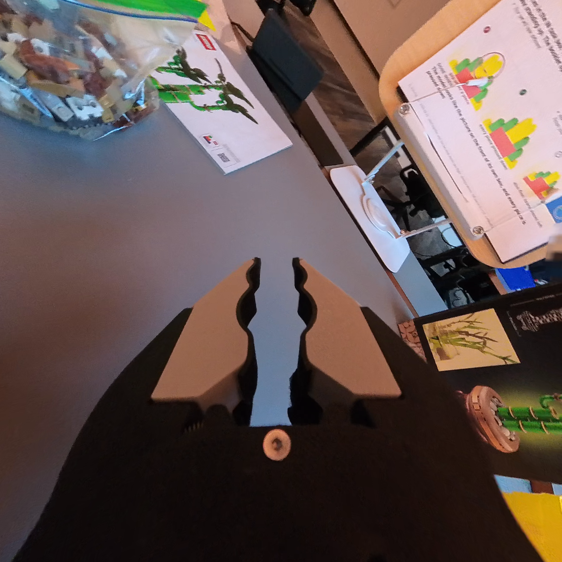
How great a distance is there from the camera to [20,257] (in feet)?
0.443

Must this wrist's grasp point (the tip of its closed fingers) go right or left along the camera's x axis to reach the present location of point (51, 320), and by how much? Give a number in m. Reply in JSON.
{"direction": "left", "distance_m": 0.128}

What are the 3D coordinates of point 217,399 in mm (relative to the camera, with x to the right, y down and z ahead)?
(-18, 33, 66)

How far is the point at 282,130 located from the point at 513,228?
0.357 m

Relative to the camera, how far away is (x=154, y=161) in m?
0.213

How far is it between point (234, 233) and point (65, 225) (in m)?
0.128

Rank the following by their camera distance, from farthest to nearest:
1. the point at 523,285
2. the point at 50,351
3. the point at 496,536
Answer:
the point at 523,285, the point at 50,351, the point at 496,536

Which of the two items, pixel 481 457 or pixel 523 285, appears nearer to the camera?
pixel 481 457

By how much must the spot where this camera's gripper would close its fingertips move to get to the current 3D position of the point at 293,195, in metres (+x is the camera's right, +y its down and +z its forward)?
(0.019, -0.106, 0.178)

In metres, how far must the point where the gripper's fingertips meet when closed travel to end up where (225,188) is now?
0.146

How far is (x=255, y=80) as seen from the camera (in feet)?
1.273

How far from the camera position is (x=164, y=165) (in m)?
0.218

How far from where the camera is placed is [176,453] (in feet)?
0.160

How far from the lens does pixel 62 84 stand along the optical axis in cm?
13.6

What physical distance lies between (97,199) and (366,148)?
359.0 cm

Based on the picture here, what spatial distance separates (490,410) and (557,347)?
99 millimetres

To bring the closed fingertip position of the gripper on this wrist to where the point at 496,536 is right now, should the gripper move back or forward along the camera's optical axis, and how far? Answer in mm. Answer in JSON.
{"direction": "back", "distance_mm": 112}

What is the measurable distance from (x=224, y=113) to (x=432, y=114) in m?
0.272

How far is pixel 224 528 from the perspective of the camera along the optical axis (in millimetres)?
40

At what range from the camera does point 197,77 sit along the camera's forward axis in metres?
0.295

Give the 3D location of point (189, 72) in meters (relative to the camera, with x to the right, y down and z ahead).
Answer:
(-0.112, -0.256, 0.289)

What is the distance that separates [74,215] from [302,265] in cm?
15.9

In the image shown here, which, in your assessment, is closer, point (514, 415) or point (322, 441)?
point (322, 441)

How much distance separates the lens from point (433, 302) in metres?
0.508

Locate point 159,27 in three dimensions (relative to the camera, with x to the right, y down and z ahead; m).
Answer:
(-0.080, -0.166, 0.155)

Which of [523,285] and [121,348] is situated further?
[523,285]

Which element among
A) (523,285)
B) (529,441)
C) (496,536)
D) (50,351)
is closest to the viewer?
(496,536)
